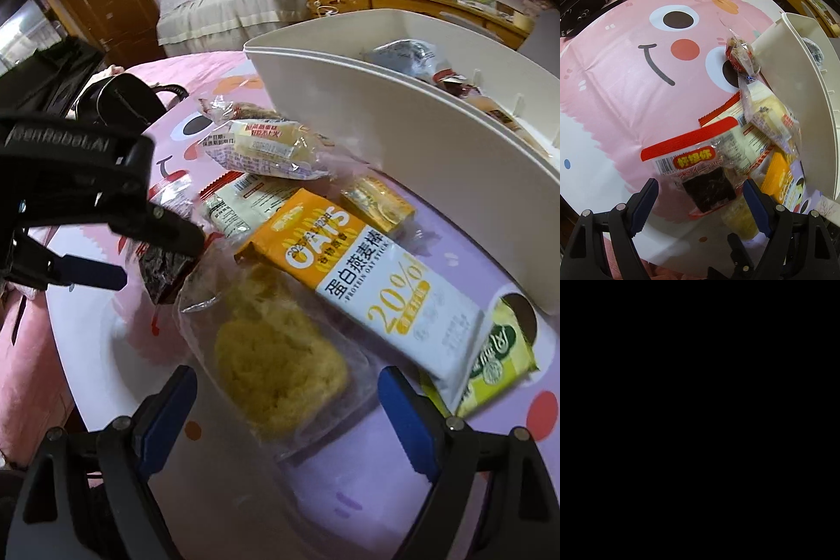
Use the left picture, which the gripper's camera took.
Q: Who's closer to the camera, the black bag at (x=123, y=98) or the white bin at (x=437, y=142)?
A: The white bin is closer.
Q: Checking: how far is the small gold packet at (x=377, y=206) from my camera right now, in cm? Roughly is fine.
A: The small gold packet at (x=377, y=206) sits about 15 cm away.
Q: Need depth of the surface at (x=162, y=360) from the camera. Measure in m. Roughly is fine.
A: Estimated at 0.17 m.
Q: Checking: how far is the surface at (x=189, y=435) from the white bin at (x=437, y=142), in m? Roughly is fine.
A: The distance is about 0.24 m.
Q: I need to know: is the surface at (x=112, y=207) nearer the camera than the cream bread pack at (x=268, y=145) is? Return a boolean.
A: true
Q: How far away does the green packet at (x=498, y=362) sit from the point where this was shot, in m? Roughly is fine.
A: Maybe 0.10 m.
